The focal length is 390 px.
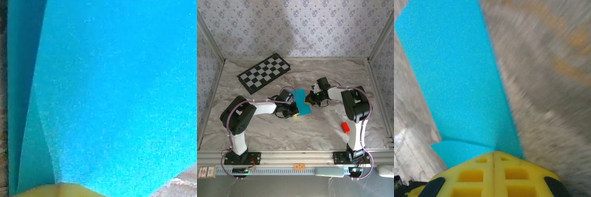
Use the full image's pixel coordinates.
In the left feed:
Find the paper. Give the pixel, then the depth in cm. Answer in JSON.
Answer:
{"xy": [152, 0], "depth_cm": 8.7}

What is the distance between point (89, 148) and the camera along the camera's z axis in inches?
3.73

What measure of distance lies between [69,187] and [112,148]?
1.8 centimetres

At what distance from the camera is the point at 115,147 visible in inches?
4.03

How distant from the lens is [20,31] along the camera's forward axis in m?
0.066

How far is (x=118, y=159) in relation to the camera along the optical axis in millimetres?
106

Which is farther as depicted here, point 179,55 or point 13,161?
point 179,55

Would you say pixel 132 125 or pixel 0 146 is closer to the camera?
pixel 0 146

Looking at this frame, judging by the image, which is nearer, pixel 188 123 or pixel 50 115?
pixel 50 115

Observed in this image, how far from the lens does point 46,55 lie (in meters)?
0.073

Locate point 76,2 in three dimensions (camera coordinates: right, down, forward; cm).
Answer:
(-0.4, -1.8, 7.2)

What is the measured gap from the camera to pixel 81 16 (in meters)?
0.075

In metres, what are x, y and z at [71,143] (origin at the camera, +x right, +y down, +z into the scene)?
(-0.006, 0.010, 0.090)

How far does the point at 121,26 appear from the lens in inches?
3.29

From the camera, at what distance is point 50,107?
0.263 feet

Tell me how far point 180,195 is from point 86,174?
0.062 metres

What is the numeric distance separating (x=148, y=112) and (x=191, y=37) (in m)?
0.022
